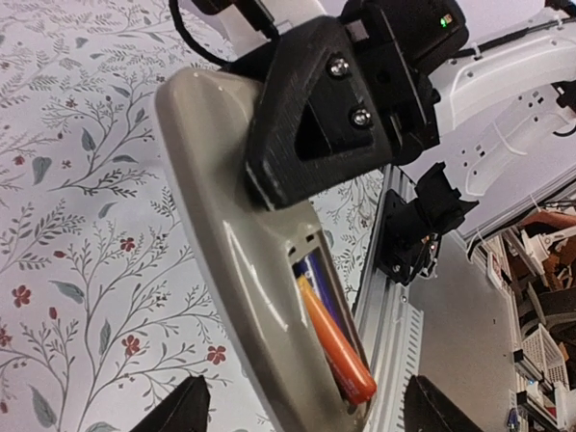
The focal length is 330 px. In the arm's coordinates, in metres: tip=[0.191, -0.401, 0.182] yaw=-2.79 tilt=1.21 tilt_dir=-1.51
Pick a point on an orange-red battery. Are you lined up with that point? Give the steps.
Orange-red battery: at (332, 337)
Spot straight below the gripper: (306, 396)
Gap right in the picture ≈ -0.003 m
Gap up in the picture ≈ 0.015 m
Picture right, in the arm's axes = (cos(yaw), sin(yaw)) = (cos(-2.79), sin(-2.79)) = (-0.939, -0.344)
Picture up, in the arm's axes = (-sin(yaw), cos(yaw)) = (0.344, -0.939)
Move = gap right · picture right + gap up · picture up = -0.003 · (-0.939, -0.344) + 0.015 · (0.344, -0.939) = (0.008, -0.013) m
Target = tip + move = (0.191, -0.401) + (0.008, -0.013) = (0.199, -0.414) m
Length of the move = √(0.008² + (-0.013)²) = 0.015 m
Lined up (within 0.02 m)? 0.015 < 0.02, so yes
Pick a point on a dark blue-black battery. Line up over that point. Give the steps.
Dark blue-black battery: at (314, 277)
Spot straight below the gripper: (306, 396)
Gap right in the picture ≈ -0.010 m (measured in the arm's xy plane; from this camera angle, the point appears right of the landing spot)
Gap up in the picture ≈ 0.033 m
Picture right, in the arm's axes = (cos(yaw), sin(yaw)) = (cos(-2.79), sin(-2.79)) = (-0.939, -0.344)
Picture up, in the arm's axes = (-sin(yaw), cos(yaw)) = (0.344, -0.939)
Move = gap right · picture right + gap up · picture up = -0.010 · (-0.939, -0.344) + 0.033 · (0.344, -0.939) = (0.021, -0.028) m
Target = tip + move = (0.191, -0.401) + (0.021, -0.028) = (0.212, -0.429) m
Length of the move = √(0.021² + (-0.028)²) = 0.035 m
Lined up before moving (within 0.02 m)? 0.035 ≥ 0.02, so no
